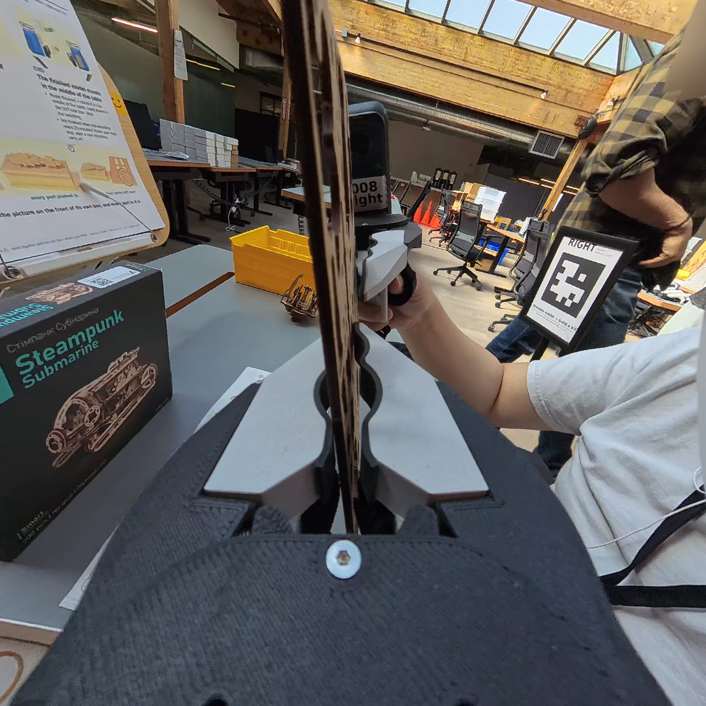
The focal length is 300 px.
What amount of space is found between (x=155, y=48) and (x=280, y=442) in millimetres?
7403

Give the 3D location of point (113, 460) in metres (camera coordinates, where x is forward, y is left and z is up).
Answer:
(0.296, 0.239, -0.107)

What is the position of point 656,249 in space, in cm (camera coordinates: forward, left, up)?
(89.5, -91.8, 31.2)

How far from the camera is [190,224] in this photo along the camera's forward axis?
354.6cm

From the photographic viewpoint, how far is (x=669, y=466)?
0.280m

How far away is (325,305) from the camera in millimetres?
72

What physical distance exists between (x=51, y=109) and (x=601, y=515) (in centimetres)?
74.6

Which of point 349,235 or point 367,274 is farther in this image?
point 367,274

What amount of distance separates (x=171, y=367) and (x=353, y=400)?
39.5cm

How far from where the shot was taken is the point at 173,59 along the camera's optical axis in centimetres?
349.8

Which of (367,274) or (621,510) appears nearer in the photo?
(367,274)

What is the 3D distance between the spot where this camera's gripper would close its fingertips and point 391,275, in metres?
0.053

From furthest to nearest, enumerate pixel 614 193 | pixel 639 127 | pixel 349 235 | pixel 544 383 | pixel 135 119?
pixel 135 119
pixel 614 193
pixel 639 127
pixel 544 383
pixel 349 235

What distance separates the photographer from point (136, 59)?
4473 mm

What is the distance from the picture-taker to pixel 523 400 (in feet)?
1.334

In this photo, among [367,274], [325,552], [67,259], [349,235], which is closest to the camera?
[325,552]

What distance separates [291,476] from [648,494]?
383 mm

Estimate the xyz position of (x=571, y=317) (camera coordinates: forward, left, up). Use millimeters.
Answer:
(854, -631, 101)

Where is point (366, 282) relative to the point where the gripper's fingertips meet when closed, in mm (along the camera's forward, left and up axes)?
(13, -8, 25)

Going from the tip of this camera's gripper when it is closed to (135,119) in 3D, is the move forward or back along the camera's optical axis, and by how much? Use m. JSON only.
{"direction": "forward", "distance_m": 2.945}

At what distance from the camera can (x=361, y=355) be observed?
11.9 cm

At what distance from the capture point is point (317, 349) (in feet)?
0.370

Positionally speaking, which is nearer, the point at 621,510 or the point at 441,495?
the point at 441,495

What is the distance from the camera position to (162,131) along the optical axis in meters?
2.698

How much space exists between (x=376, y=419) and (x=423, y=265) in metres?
4.775

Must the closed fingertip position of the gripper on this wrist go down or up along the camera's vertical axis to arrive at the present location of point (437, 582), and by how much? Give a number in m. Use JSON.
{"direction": "down", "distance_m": 0.051}

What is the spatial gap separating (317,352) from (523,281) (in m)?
3.363
